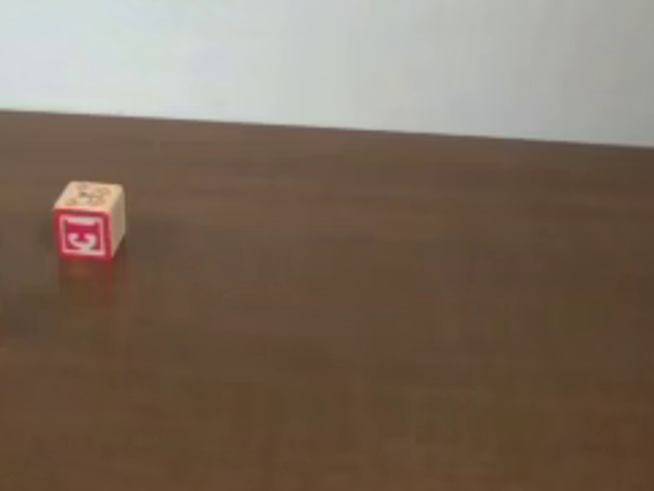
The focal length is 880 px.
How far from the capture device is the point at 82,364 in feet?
1.262

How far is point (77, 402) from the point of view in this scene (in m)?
0.363

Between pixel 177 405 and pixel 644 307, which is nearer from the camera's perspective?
pixel 177 405

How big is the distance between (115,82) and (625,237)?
35.1 cm

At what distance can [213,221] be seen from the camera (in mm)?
507

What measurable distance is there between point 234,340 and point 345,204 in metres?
0.153

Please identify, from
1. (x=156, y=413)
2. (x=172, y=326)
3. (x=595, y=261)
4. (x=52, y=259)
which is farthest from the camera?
(x=595, y=261)

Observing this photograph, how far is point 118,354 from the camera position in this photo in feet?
1.288

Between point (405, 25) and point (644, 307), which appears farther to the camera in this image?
point (405, 25)

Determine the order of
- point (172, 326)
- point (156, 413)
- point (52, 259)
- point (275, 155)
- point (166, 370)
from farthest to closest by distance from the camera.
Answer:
point (275, 155) → point (52, 259) → point (172, 326) → point (166, 370) → point (156, 413)

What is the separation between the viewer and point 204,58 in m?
0.604

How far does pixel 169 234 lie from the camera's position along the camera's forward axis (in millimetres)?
487

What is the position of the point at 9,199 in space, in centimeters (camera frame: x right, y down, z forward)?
(-19.0, -2.7, 50.8)

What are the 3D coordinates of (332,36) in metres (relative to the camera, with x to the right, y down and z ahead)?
(0.002, -0.141, 0.597)

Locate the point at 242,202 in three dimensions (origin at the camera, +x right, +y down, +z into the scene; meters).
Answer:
(-0.052, -0.026, 0.529)

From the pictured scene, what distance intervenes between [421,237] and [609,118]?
205 millimetres

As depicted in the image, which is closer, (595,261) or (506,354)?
(506,354)

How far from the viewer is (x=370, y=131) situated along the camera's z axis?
0.633 m

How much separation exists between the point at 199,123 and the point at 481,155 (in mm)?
198

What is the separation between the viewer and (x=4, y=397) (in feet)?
1.188

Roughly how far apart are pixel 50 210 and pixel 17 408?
0.570ft

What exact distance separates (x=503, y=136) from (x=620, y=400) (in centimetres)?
27.9

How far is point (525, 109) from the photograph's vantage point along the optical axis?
625 mm
